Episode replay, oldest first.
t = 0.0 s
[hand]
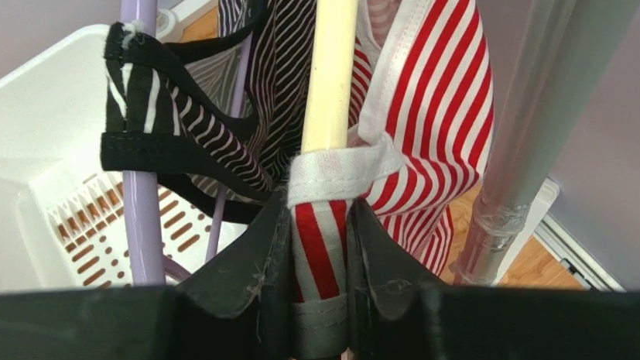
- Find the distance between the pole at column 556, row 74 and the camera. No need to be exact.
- 113 millimetres.
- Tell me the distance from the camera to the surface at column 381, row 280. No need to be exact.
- 86 millimetres.
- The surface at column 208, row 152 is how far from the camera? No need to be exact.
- 206 millimetres.
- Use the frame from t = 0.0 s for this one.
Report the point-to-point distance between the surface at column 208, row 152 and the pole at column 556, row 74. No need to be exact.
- 137 millimetres.
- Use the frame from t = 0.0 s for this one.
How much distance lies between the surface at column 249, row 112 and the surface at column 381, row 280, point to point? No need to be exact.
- 205 millimetres.
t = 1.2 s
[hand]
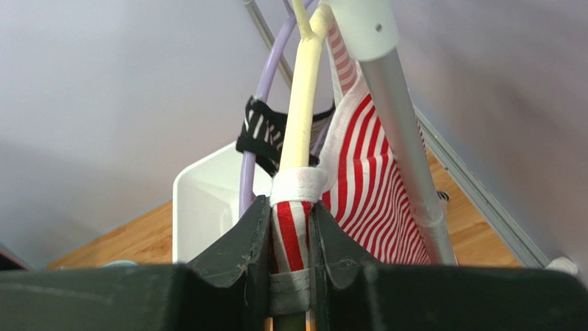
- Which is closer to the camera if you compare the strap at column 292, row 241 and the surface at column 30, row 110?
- The strap at column 292, row 241.
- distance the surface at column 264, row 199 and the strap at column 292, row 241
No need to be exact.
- 23 millimetres.
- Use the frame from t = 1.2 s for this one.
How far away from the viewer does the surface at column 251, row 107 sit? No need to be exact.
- 289 millimetres.
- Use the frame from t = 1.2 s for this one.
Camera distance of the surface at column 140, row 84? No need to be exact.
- 801 millimetres.
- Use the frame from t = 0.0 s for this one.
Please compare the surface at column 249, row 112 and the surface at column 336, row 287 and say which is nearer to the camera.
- The surface at column 336, row 287.
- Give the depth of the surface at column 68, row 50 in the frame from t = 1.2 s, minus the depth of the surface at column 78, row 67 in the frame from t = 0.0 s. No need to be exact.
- 143 millimetres.
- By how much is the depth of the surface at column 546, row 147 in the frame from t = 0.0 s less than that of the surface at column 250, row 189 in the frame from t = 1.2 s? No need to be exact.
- 150 millimetres.
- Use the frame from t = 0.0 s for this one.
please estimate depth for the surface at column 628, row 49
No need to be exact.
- 336 millimetres.
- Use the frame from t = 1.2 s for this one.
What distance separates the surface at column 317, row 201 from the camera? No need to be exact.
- 131 millimetres.
